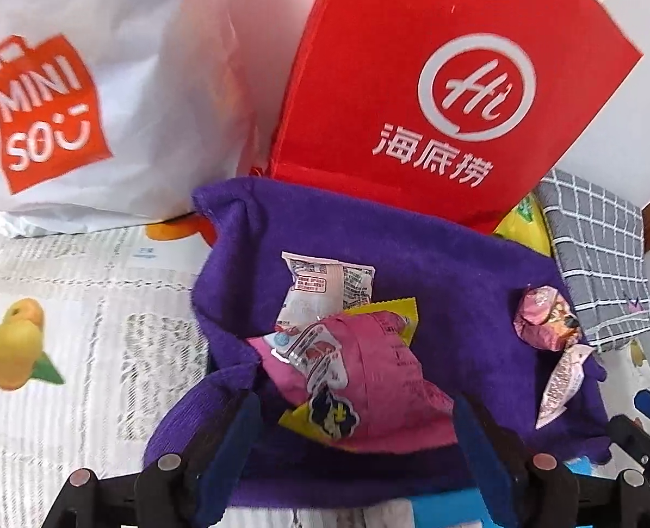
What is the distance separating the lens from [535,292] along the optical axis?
9.49 inches

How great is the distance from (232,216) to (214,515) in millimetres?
178

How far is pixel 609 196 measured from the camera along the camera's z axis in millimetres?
361

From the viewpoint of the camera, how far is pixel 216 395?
14.0 centimetres

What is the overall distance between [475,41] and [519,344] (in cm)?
25.0

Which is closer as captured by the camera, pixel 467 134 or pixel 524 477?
pixel 524 477

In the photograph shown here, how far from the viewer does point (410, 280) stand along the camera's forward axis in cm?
26.5

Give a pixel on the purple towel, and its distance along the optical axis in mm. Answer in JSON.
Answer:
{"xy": [417, 268], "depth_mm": 275}

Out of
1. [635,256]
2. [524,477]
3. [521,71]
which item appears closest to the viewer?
[524,477]

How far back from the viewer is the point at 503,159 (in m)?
0.23

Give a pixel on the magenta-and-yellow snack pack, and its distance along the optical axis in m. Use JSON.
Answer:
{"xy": [363, 377], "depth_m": 0.137}

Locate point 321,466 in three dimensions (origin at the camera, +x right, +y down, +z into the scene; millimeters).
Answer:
(-4, 110, 159)

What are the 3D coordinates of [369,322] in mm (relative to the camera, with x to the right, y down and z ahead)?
(21, 28, 158)

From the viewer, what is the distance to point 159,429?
0.413 feet

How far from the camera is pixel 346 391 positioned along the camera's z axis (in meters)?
0.14

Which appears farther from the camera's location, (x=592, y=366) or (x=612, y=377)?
(x=612, y=377)

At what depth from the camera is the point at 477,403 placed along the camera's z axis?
3.52 inches

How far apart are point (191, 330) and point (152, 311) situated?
2.9 cm

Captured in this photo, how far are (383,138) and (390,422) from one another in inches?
7.12

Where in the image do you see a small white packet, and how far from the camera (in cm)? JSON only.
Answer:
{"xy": [327, 287], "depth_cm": 20.9}
